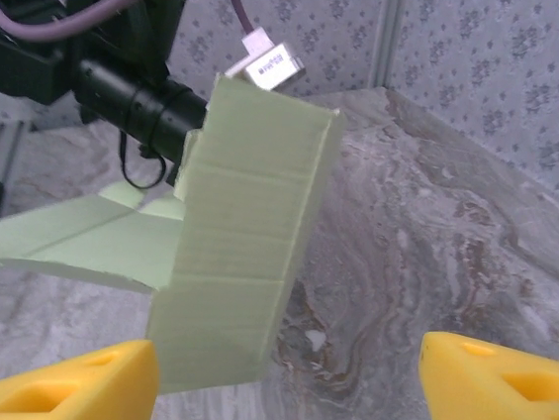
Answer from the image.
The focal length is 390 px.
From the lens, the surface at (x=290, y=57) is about 0.275 metres away.
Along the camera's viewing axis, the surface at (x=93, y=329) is 0.358 metres out.
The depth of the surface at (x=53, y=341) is 0.348 metres.
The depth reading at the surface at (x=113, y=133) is 0.659 metres.
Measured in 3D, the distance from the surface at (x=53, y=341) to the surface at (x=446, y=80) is 0.742 metres.
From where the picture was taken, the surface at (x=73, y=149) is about 0.614 metres away.
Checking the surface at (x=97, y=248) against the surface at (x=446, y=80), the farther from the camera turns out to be the surface at (x=446, y=80).
